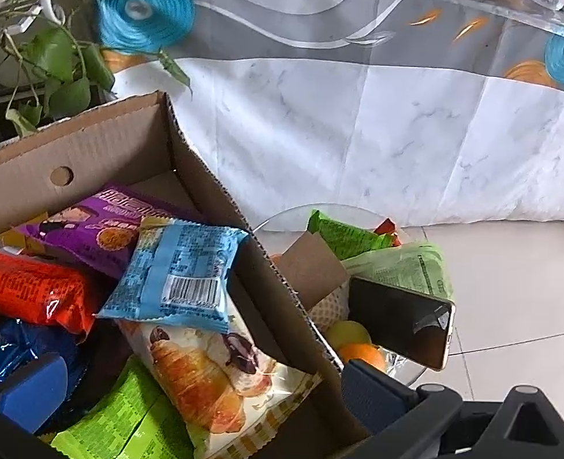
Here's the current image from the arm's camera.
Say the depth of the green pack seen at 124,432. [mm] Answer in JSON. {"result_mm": 166}
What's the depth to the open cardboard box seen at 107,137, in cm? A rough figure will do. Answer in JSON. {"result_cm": 30}
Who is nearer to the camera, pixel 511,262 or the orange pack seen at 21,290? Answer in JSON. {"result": "orange pack seen at 21,290"}
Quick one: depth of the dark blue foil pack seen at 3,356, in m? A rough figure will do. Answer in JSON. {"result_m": 0.18}
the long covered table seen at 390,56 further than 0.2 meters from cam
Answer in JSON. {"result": true}
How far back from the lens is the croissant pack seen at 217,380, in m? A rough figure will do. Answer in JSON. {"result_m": 0.19}
